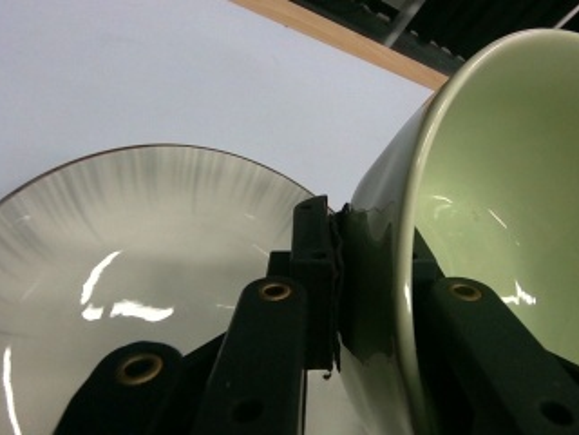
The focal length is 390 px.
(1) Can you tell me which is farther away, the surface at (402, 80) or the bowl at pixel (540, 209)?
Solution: The surface at (402, 80)
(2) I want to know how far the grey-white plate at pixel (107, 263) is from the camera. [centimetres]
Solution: 16.9 cm
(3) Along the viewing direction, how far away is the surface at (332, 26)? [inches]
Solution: 17.5 in
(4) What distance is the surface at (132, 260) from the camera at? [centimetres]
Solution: 17.6 cm
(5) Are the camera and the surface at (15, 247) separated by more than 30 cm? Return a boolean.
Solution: False
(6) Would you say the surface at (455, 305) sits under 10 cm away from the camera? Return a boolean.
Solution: True
